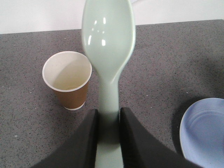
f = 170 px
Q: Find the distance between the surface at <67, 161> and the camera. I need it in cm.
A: 6.2 centimetres.
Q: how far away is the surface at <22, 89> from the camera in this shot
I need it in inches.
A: 16.5 inches.
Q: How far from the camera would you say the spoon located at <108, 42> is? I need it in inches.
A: 4.6 inches.
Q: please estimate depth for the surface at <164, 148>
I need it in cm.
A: 6.8 centimetres.
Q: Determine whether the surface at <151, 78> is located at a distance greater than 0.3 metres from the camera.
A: Yes.
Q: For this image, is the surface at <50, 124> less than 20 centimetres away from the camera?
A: No.
